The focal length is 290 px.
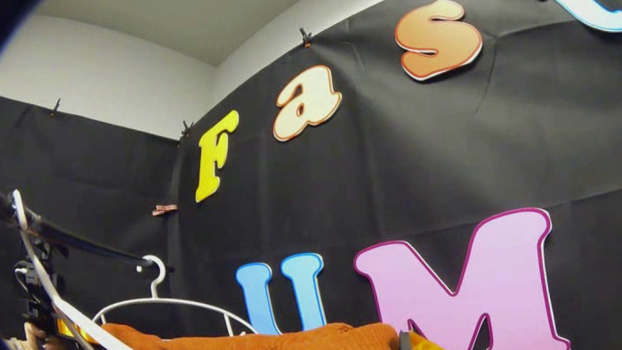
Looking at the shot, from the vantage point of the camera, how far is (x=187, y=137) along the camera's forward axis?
1.20 metres

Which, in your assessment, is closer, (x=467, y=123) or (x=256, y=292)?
(x=467, y=123)

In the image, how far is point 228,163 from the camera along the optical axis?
0.88m

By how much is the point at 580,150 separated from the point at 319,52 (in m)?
0.71

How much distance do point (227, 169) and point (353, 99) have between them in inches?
18.66

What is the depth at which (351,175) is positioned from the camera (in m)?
0.55

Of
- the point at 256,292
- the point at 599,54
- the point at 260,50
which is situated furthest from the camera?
the point at 260,50

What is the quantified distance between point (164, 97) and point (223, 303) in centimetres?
164.9

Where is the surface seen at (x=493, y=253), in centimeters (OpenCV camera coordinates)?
(24.9, 12.3, 32.0)

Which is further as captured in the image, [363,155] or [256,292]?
[256,292]

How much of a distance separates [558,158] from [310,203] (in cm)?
47.8

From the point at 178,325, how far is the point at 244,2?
2.22 metres

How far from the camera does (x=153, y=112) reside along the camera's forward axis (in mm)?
1656

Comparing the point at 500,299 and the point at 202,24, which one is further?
the point at 202,24

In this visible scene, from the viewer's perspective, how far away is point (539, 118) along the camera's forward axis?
327 millimetres

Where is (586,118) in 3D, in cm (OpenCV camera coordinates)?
(40.1, -11.5, 26.8)

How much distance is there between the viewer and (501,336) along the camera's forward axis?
0.27 metres

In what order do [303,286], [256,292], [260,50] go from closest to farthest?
1. [303,286]
2. [256,292]
3. [260,50]

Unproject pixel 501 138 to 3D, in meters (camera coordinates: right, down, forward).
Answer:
(0.289, -0.072, 0.365)

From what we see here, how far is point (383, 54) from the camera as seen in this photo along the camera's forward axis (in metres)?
0.59

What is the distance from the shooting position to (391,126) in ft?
1.69

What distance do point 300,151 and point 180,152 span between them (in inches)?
31.12

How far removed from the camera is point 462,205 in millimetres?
380
